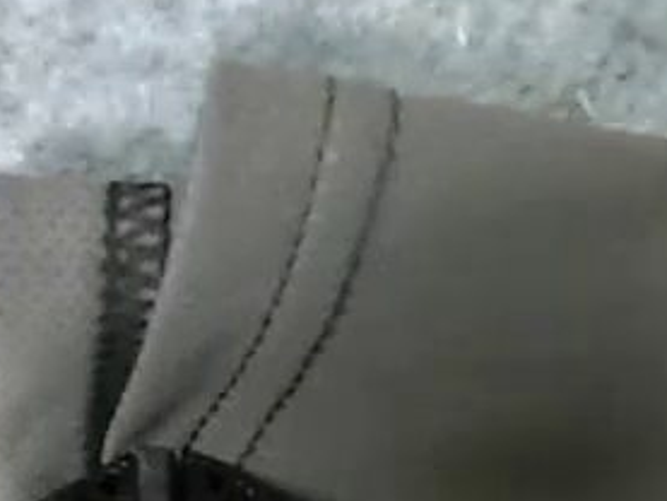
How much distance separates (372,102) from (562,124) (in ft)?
0.056

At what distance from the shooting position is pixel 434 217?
0.339 ft

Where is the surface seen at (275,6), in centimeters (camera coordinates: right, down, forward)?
(-0.5, -2.2, 10.2)

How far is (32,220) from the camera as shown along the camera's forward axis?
10.2cm

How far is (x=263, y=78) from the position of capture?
3.94 inches

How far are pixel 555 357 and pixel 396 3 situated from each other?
3.7 centimetres

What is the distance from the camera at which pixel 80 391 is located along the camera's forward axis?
105mm

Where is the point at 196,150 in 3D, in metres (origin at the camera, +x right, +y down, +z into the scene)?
(-0.013, -0.009, 0.101)

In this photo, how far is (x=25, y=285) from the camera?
4.02 inches

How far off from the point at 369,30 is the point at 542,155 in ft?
0.064

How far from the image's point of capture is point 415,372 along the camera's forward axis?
108mm

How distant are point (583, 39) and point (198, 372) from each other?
4.8 cm

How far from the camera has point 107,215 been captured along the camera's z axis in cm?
10.1

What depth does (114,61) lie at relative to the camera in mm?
101

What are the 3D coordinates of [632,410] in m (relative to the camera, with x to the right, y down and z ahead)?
(0.029, 0.016, 0.111)

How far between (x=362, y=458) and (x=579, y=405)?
0.072ft

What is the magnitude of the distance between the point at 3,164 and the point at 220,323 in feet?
0.084

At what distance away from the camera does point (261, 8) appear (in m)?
0.102
